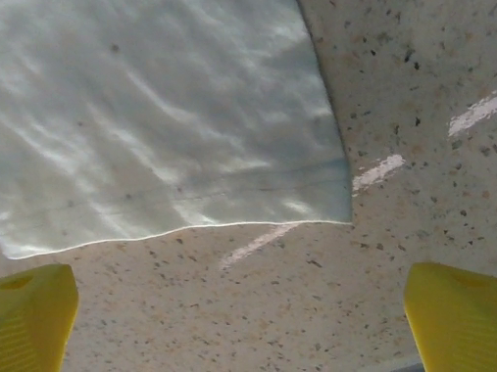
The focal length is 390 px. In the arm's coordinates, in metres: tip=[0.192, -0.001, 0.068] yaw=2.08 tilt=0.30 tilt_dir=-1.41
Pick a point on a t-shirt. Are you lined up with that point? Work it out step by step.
T-shirt: pixel (135, 69)
Spot straight below the gripper: (281, 179)
Offset right in the image: about -0.057 m
Offset up in the image: about 0.040 m
Image right, in the arm's axes = (cos(yaw), sin(yaw)) = (cos(2.08), sin(2.08)) = (-0.487, 0.873)
Image up, in the arm's axes = (-sin(yaw), cos(yaw)) = (-0.873, -0.487)
Move = offset right * image right + offset up * image up = -0.057 * (-0.487, 0.873) + 0.040 * (-0.873, -0.487) = (-0.007, -0.069) m
Goal = tip + move = (0.192, -0.001) + (-0.007, -0.069) = (0.185, -0.070) m
Distance to move = sqrt((-0.007)^2 + (-0.069)^2) = 0.069 m
Lined up (within 0.02 m)? 0.069 >= 0.02, so no
